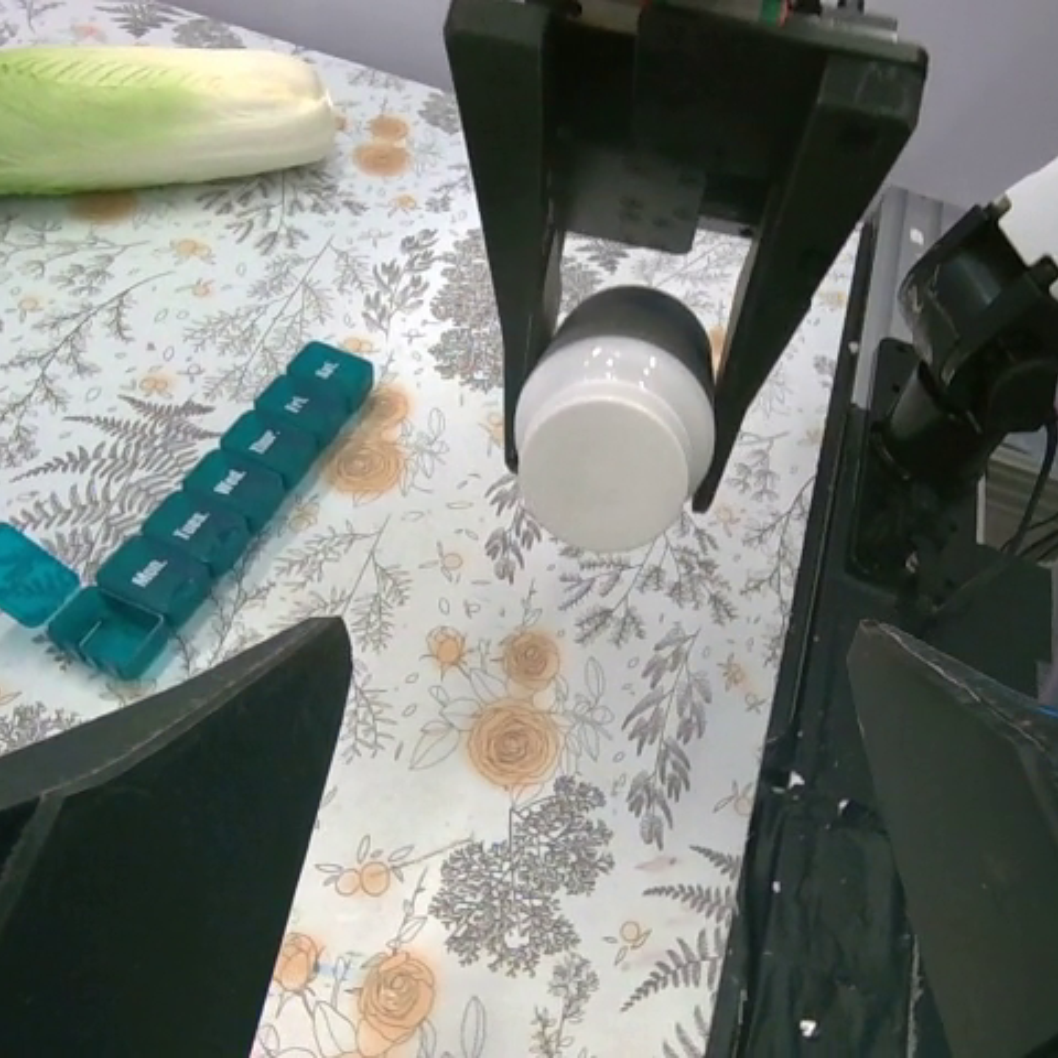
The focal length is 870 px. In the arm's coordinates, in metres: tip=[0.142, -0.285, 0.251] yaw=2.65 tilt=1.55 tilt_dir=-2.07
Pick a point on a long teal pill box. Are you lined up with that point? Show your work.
Long teal pill box: pixel (219, 497)
Where the gripper would land, going straight down: (503, 956)
Offset right in the picture ≈ -0.148 m
Offset up in the picture ≈ 0.182 m
Picture right, in the arm's axes = (cos(yaw), sin(yaw)) = (cos(2.65), sin(2.65)) = (-0.882, 0.472)
Picture up, in the arm's axes = (-sin(yaw), cos(yaw)) = (-0.472, -0.882)
Move = offset right × picture right + offset up × picture up = -0.148 × (-0.882, 0.472) + 0.182 × (-0.472, -0.882) = (0.045, -0.230) m
New position = tip + move = (0.142, -0.285) + (0.045, -0.230) = (0.187, -0.515) m
Distance to move = √(0.045² + (-0.230)²) = 0.234 m
Lined up (within 0.02 m)? 0.234 ≥ 0.02, so no
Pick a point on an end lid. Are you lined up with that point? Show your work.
End lid: pixel (14, 576)
Where the gripper would land, going straight down: (503, 956)
Offset right in the picture ≈ -0.209 m
Offset up in the picture ≈ 0.122 m
Picture right, in the arm's axes = (cos(yaw), sin(yaw)) = (cos(2.65), sin(2.65)) = (-0.882, 0.472)
Picture up, in the arm's axes = (-sin(yaw), cos(yaw)) = (-0.472, -0.882)
Move = offset right × picture right + offset up × picture up = -0.209 × (-0.882, 0.472) + 0.122 × (-0.472, -0.882) = (0.127, -0.206) m
New position = tip + move = (0.142, -0.285) + (0.127, -0.206) = (0.269, -0.491) m
Distance to move = √(0.127² + (-0.206)²) = 0.242 m
Lined up (within 0.02 m)? 0.242 ≥ 0.02, so no
